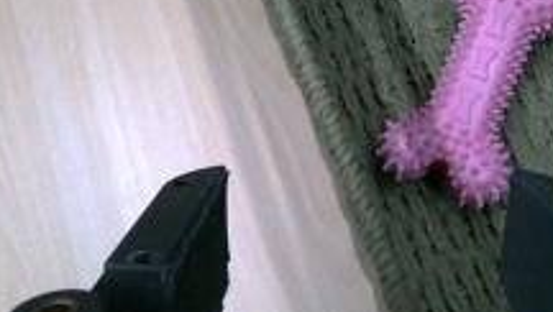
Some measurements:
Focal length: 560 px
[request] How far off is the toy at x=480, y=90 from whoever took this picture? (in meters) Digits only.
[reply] 0.234
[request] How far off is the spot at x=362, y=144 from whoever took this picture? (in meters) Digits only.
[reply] 0.268
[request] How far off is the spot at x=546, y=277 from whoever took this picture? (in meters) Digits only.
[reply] 0.084
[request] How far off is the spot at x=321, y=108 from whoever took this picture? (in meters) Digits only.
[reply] 0.153
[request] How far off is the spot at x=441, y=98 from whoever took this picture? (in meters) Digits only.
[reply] 0.239
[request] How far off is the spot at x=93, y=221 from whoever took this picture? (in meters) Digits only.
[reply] 0.291
